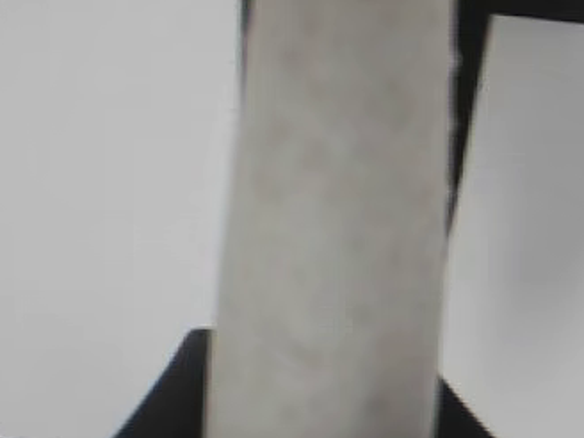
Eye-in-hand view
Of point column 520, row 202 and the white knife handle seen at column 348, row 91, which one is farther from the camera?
point column 520, row 202

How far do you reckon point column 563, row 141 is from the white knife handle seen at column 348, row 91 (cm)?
approximately 14.4 cm

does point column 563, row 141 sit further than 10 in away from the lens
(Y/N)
N

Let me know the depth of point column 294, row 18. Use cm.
approximately 6.7 cm

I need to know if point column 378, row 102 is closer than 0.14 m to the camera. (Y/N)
Y

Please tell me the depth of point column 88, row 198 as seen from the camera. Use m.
approximately 0.229 m

